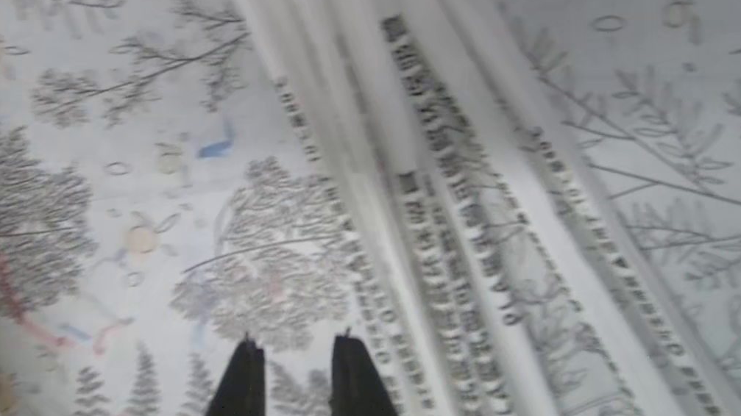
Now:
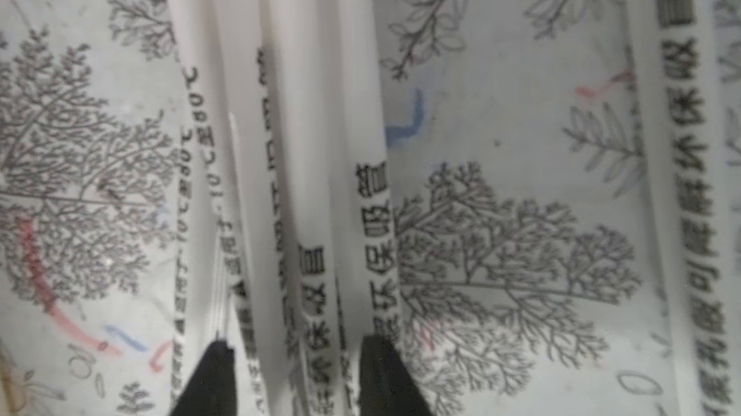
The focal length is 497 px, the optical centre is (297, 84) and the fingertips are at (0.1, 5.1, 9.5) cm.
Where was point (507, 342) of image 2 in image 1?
[326, 279]
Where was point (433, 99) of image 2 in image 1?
[237, 120]
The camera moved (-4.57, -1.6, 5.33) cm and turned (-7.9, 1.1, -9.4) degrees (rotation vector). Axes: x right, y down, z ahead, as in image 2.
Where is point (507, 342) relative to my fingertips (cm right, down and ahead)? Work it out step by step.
In image 1: (326, 279)
Lens distortion: small
Corrected for the turn = (326, 279) rotated by (7.9, -1.1, 9.4) degrees = (290, 205)
Disparity in x = 290 - 507 = -217 px
Pixels from centre = 290 - 297 = -7 px
Depth = (focal length × move right - pixels from centre × move ahead) / disparity = (497 × (-4.57) - (-7) × 5.33) / (-217) = (-2271.29 - (-37.31)) / (-217) = -2233.98 / (-217) = 10.3 cm
Right of the camera ≈ 4.4 cm
Down from the camera ≈ 5.0 cm
Offset = (right, down, depth) - fingertips = (4.4, 5.0, 10.3) - (0.1, 5.1, 9.5) = (4.3, -0.1, 0.8) cm
If I closed now, would that point be between the fingertips? maybe
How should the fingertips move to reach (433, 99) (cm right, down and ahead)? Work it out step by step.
In image 1: (237, 120)
Lens distortion: small
Corrected for the turn = (237, 120) rotated by (7.9, -1.1, 9.4) degrees = (228, 41)
Disparity in x = 228 - 433 = -205 px
Pixels from centre = 228 - 297 = -69 px
Depth = (focal length × move right - pixels from centre × move ahead) / disparity = (497 × (-4.57) - (-69) × 5.33) / (-205) = (-2271.29 - (-367.77)) / (-205) = -1903.52 / (-205) = 9.3 cm
Right of the camera = (x - centre x) × depth / focal length = (433 - 297) × 9.3 / 497 = 2.5 cm
Down from the camera = (y - centre y) × depth / focal length = (99 - 84) × 9.3 / 497 = 0.3 cm
Offset = (right, down, depth) - fingertips = (2.5, 0.3, 9.3) - (0.1, 5.1, 9.5) = (2.4, -4.8, -0.2) cm
If I closed now, would that point be between the fingertips? no
